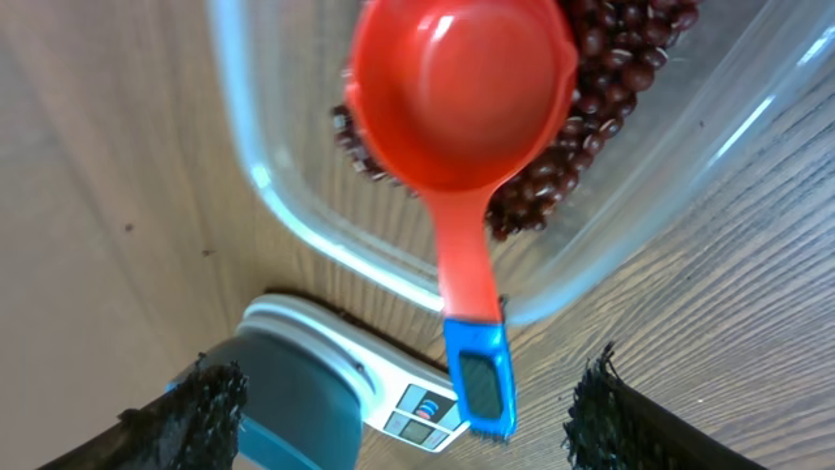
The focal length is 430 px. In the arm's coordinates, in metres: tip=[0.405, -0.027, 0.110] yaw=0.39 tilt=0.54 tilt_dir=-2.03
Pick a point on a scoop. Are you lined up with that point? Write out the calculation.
Scoop: at (462, 65)
Where the gripper would land: (479, 252)
Error right in the image ≈ -0.022 m
Error up in the image ≈ 0.035 m
Image right, in the arm's axes = (cos(yaw), sin(yaw)) = (cos(0.39), sin(0.39)) = (0.925, 0.380)
Image up, in the arm's axes = (-sin(yaw), cos(yaw)) = (-0.380, 0.925)
Move = error right · image right + error up · image up = -0.022 · (0.925, 0.380) + 0.035 · (-0.380, 0.925) = (-0.034, 0.024) m
New position = tip + move = (0.405, -0.027) + (-0.034, 0.024) = (0.371, -0.003) m
Length of the move = √((-0.034)² + 0.024²) = 0.042 m
Lined up (within 0.02 m)? 0.042 ≥ 0.02, so no
